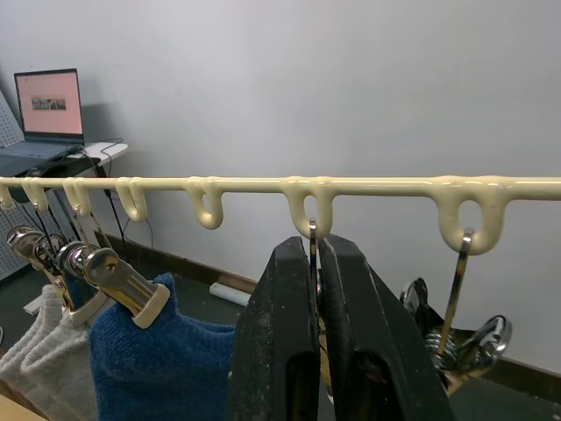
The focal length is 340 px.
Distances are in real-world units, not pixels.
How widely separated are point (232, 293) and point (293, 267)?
3.540ft

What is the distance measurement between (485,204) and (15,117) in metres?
1.567

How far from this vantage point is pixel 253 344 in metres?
0.063

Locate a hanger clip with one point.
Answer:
(312, 230)

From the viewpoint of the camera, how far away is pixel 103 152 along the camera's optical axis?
962 millimetres

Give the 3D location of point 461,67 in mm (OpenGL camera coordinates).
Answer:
(343, 263, -639)

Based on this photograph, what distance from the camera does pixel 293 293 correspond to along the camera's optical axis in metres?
0.070

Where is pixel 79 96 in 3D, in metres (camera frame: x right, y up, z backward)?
(-0.578, 0.317, -0.975)

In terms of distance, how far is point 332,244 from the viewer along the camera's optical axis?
3.55 inches

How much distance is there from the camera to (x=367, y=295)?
0.070 meters

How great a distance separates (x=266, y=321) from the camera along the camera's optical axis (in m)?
0.066

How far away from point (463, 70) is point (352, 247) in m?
0.695

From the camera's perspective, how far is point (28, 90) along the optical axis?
3.395ft

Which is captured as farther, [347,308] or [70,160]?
[70,160]

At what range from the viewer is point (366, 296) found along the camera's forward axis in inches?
2.76
